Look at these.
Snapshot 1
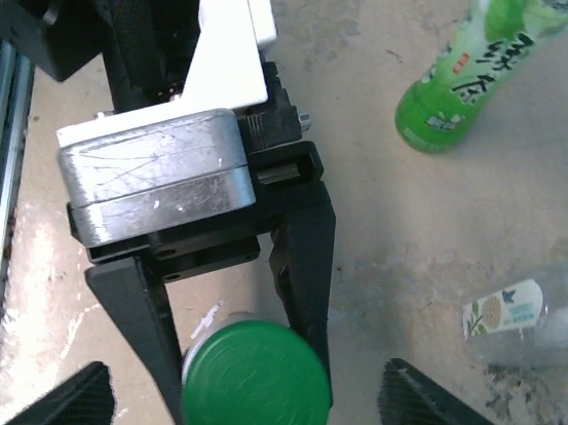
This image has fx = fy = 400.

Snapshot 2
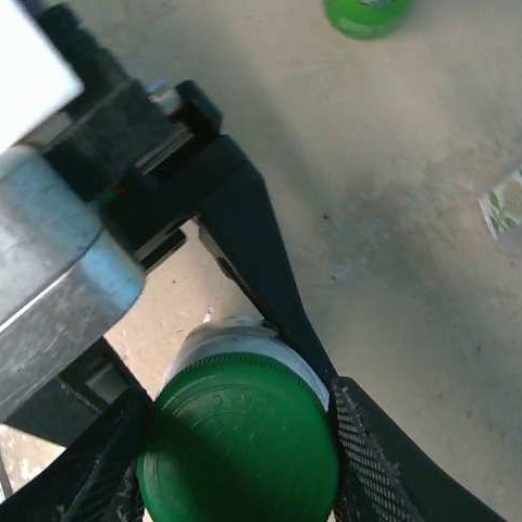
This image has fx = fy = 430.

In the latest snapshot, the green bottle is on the right.
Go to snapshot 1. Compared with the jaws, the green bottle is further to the right in the image.
